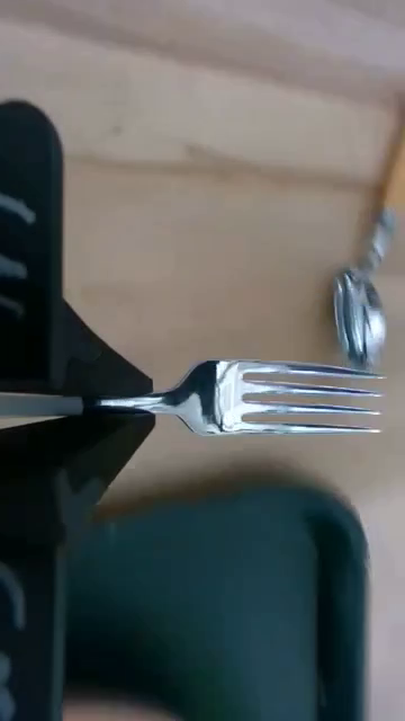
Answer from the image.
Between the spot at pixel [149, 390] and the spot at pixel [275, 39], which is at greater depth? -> The spot at pixel [275, 39]
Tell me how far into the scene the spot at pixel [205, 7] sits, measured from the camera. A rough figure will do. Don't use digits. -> Seventeen centimetres
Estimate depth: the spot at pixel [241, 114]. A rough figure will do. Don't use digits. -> Eighteen centimetres
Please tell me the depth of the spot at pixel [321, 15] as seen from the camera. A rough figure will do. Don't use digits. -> Twenty centimetres
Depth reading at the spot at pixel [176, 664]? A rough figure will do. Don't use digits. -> Eighteen centimetres
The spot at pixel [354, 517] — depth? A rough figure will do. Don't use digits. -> Twenty centimetres
